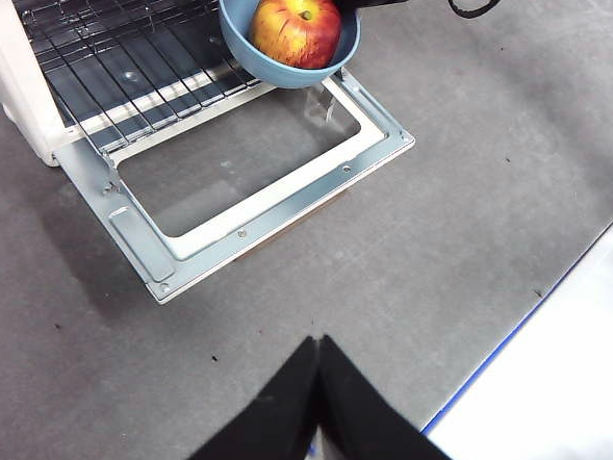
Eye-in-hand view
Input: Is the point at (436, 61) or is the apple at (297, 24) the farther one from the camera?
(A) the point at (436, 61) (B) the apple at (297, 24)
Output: A
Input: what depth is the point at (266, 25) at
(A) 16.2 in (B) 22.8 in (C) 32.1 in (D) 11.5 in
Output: A
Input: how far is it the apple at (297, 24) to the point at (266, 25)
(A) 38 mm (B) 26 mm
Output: B
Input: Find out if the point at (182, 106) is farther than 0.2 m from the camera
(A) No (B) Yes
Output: B
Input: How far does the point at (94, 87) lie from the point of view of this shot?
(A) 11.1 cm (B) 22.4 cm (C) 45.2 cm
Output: C
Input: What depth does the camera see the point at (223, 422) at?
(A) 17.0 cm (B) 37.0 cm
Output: B
